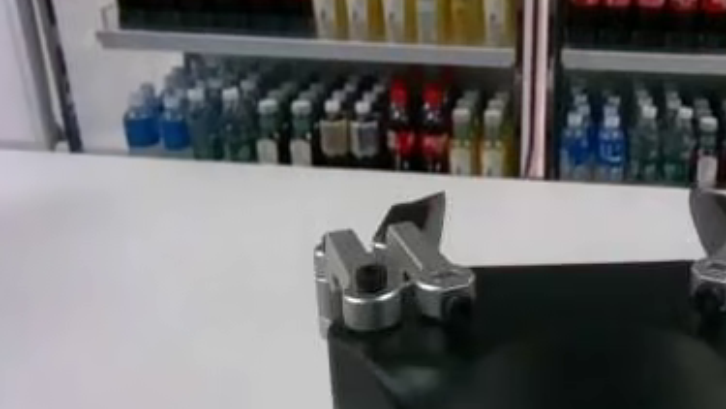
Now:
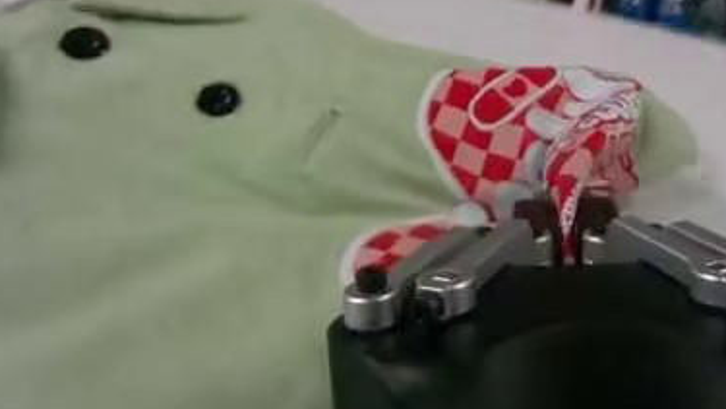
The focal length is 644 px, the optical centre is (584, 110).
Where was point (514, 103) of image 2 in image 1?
hidden
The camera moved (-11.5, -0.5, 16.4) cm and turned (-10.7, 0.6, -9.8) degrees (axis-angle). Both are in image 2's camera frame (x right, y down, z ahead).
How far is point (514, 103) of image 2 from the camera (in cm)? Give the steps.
Same point in image 1: hidden, so can't triangulate
Estimated depth ~ 25.5 cm
